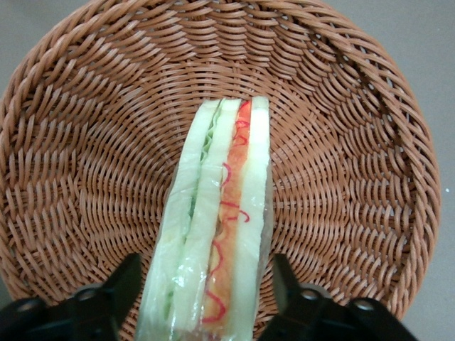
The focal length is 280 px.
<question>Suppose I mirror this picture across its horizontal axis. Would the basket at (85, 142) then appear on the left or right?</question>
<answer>left</answer>
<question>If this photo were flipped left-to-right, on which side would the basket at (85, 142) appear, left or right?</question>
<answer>right</answer>
